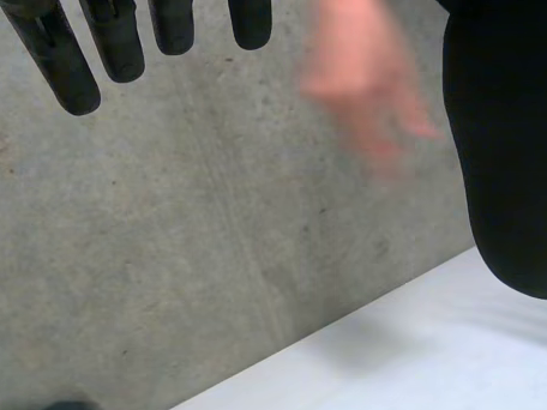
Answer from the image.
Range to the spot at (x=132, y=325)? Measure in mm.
630 mm.
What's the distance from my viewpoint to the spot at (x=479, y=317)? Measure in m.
0.579 m.
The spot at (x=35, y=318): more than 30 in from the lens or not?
No.
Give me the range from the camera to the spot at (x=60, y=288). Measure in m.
0.598 m.
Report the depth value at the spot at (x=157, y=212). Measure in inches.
25.3 in.
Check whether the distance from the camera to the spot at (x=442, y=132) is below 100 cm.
Yes.
